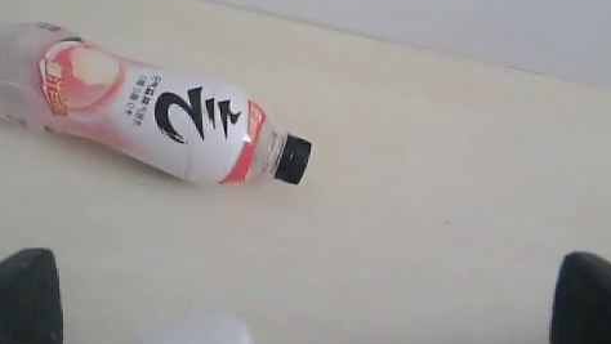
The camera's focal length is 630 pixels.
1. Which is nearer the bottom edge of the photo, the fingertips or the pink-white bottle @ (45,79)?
The fingertips are closer to the bottom edge than the pink-white bottle @ (45,79).
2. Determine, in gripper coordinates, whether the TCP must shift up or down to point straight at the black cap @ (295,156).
You'd move down.
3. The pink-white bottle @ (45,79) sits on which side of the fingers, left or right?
Should be left.
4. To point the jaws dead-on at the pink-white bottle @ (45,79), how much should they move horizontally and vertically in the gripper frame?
Go 6.0 in left and 1.4 in down.
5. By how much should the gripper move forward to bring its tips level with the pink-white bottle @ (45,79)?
10.5 in ahead.
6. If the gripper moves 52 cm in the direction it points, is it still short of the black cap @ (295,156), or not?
no
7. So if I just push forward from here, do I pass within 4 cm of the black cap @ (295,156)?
no
